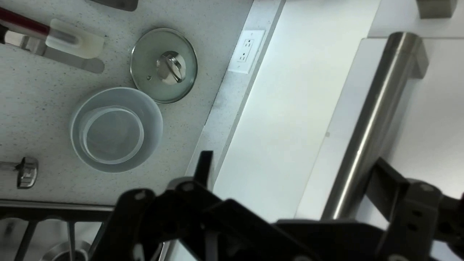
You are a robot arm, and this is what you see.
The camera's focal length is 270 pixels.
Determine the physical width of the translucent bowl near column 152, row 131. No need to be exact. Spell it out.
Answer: Eighteen centimetres.
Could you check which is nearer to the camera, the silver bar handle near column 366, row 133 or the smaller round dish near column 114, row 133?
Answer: The silver bar handle.
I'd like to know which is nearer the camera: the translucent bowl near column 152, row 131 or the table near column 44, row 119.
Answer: The table.
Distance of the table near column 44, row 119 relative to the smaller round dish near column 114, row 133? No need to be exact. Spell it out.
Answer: Twelve centimetres.
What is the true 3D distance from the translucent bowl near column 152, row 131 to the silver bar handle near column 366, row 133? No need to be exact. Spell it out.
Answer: Fifty-two centimetres.
